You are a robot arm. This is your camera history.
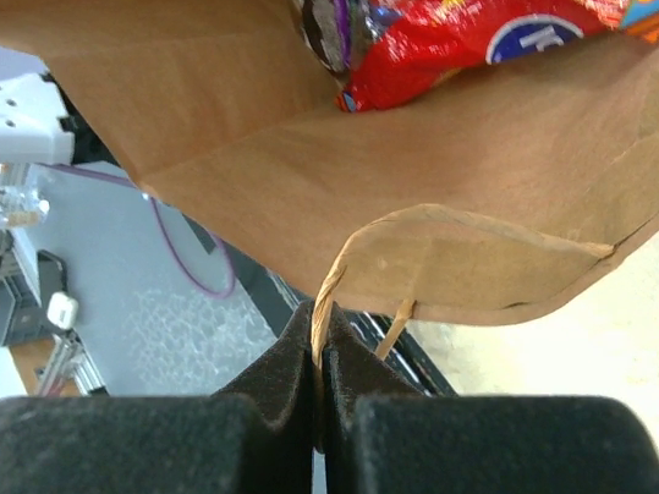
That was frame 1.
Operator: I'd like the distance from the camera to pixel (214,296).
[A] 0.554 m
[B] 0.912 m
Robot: [A]
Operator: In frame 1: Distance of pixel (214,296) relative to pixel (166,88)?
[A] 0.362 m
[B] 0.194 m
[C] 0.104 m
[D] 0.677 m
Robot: [A]
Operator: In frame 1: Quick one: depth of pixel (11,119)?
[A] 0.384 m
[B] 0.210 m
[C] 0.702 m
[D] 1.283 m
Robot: [A]
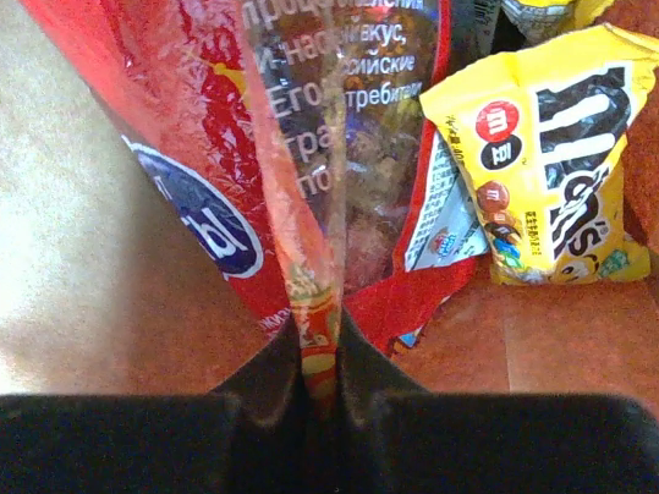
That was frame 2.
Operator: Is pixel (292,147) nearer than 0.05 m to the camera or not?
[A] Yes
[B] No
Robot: [B]
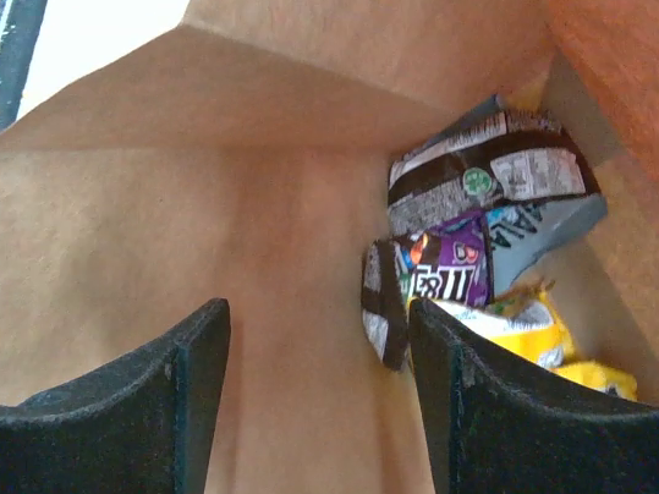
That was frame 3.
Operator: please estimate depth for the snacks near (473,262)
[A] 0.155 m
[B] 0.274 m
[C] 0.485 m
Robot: [B]
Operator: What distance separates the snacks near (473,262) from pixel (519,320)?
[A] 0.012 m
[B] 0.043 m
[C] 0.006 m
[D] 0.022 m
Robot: [B]
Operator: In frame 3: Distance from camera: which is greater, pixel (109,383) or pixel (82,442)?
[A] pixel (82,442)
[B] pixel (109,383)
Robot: [B]
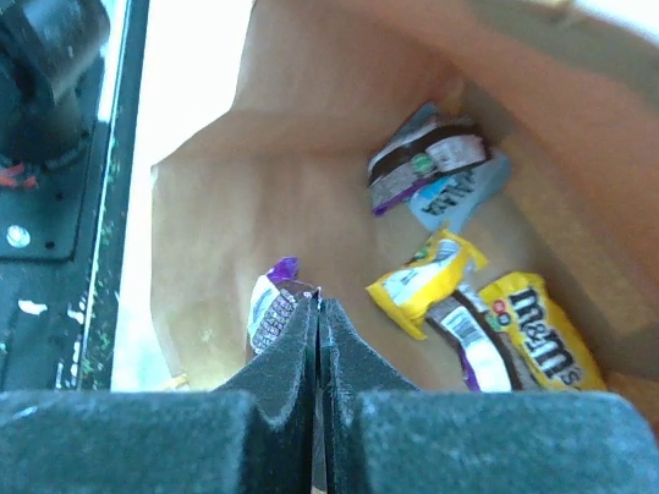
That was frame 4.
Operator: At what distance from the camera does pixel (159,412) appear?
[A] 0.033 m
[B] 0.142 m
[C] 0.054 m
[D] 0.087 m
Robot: [A]
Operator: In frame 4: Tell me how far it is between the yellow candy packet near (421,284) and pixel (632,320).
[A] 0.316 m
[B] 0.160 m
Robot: [B]
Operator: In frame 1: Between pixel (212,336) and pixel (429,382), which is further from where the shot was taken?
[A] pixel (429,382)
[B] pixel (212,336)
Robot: [B]
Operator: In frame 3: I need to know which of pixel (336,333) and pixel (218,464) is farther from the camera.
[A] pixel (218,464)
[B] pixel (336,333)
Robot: [B]
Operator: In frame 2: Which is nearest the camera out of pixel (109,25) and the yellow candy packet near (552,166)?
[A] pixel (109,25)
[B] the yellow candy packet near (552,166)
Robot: [A]
